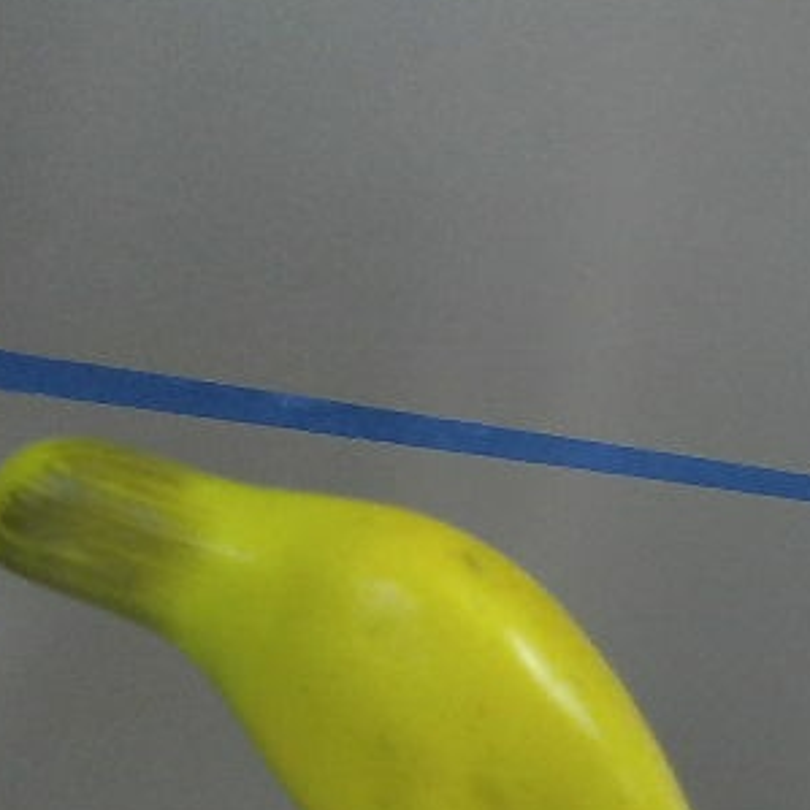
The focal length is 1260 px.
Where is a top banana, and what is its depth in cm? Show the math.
Pixel: (461, 746)
Edge pixels: (288, 787), (513, 564)
Span in the image = sqrt((513 - 288)^2 + (787 - 564)^2) = 317 px
Physical span: about 3.7 cm
Distance from the camera = focal length * physical span / span in the image = 1260 * 3.7 / 317 = 14.7 cm
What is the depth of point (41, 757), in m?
0.333
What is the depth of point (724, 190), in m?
0.450
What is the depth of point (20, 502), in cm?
15.6
